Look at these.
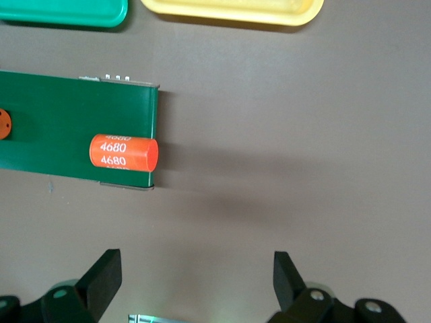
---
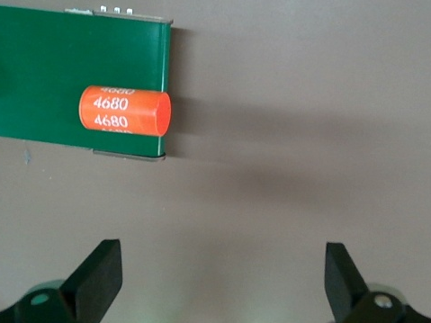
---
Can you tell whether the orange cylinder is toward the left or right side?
Left.
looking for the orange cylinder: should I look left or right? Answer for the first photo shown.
Left.
